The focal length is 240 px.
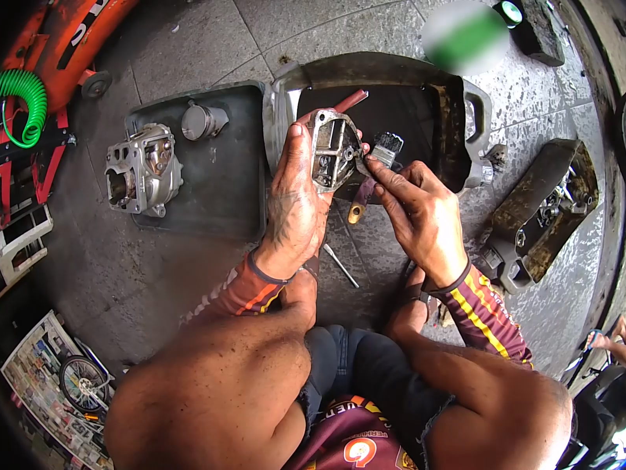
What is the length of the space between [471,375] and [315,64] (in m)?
0.405

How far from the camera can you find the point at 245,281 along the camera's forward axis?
241mm

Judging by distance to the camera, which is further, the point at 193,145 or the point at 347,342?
the point at 193,145

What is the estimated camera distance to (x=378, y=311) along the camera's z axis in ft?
1.627

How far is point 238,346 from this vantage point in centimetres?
16.5

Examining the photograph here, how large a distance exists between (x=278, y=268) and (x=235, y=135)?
11.24 inches

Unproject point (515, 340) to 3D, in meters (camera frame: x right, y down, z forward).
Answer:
(0.262, 0.142, 0.209)

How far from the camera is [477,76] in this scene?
0.289 metres

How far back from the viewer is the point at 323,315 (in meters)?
0.511

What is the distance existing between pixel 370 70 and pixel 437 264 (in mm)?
285

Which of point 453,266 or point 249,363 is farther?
point 453,266

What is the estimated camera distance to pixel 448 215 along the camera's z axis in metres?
0.207

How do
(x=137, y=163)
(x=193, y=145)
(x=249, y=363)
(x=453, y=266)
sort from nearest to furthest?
(x=249, y=363), (x=453, y=266), (x=137, y=163), (x=193, y=145)

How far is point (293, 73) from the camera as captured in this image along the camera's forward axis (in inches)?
11.21

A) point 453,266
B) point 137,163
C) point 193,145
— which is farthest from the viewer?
point 193,145

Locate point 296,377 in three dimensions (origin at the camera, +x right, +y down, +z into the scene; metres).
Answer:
(-0.016, 0.117, 0.173)

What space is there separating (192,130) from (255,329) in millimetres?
348

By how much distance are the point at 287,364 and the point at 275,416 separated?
0.051 meters

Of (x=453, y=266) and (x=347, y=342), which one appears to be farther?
(x=347, y=342)

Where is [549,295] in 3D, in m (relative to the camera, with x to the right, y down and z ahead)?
(0.656, 0.173, 0.411)

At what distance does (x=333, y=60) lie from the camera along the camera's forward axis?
10.22 inches

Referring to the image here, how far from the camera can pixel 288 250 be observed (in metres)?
0.216

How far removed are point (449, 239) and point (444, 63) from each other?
332 mm
